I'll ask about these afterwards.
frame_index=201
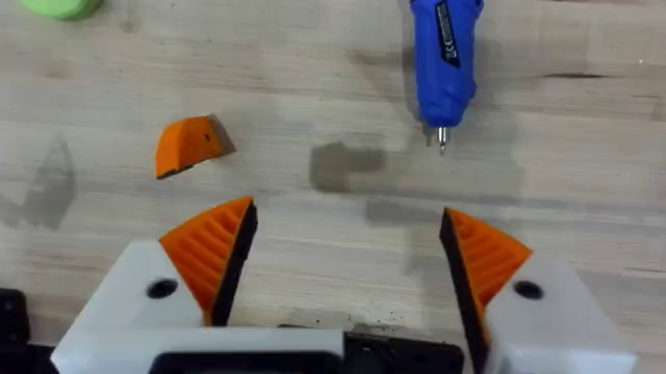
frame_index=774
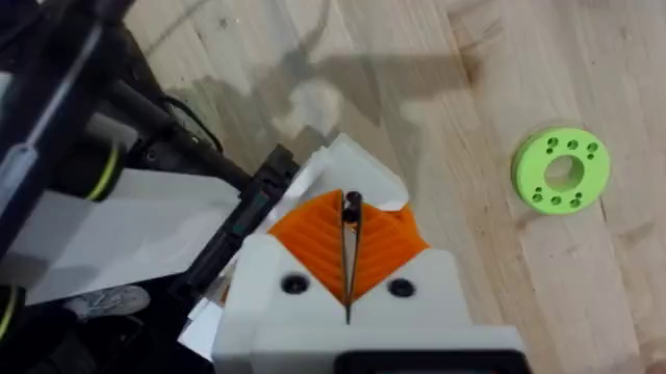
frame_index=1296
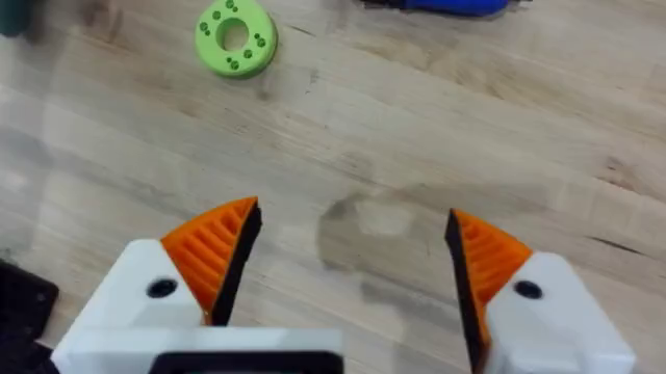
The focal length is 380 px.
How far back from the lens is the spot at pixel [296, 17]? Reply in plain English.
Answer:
43.4 centimeters, roughly.
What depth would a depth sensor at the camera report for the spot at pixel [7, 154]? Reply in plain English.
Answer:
Somewhere near 46.8 centimeters.
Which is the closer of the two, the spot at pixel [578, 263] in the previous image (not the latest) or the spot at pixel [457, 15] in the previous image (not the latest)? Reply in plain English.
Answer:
It's the spot at pixel [457, 15] in the previous image (not the latest).
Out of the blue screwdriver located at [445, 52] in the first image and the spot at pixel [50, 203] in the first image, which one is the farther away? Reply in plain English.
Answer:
I think the spot at pixel [50, 203] in the first image.
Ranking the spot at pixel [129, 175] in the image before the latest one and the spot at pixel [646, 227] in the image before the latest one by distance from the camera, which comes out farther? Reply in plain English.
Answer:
The spot at pixel [646, 227] in the image before the latest one lies farther out.
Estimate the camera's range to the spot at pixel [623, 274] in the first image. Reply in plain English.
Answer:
About 36.5 centimeters from the camera.
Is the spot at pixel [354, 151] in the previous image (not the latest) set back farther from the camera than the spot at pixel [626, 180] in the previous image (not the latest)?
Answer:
No.
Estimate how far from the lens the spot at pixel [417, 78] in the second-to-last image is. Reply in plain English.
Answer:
It's roughly 37.5 centimeters from the lens.
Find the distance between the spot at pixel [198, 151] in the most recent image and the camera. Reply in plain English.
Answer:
I'd estimate 44.1 centimeters.
